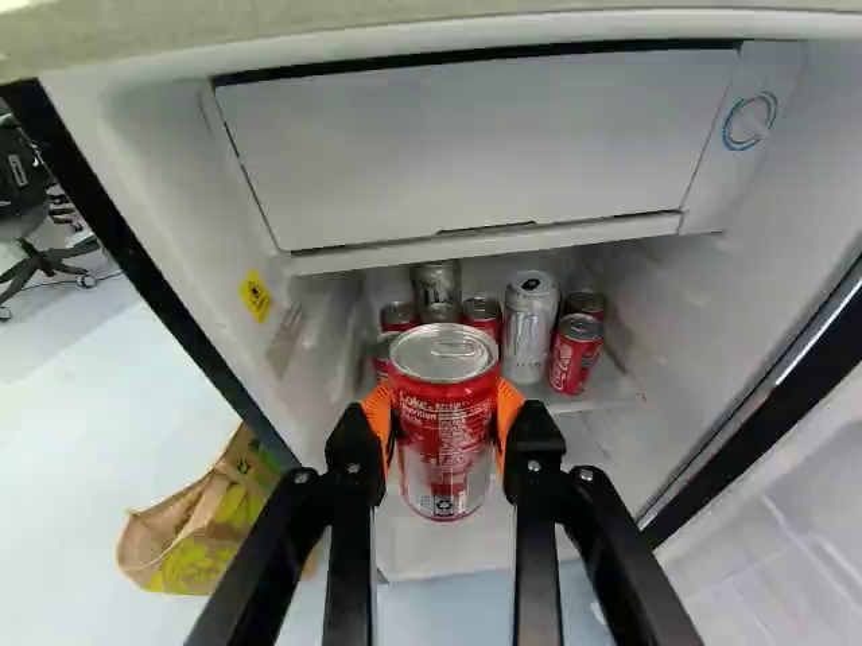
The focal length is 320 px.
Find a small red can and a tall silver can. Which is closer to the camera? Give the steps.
Small red can: pixel (443, 456), depth ≈ 16.2 cm
Tall silver can: pixel (529, 327), depth ≈ 39.6 cm
Compare the depths: 16.2 < 39.6
Closer: small red can
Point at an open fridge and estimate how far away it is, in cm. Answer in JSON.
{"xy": [486, 148], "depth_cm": 21.5}
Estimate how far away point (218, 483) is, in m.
0.516
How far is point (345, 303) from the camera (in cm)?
44.2
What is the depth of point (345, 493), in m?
0.118
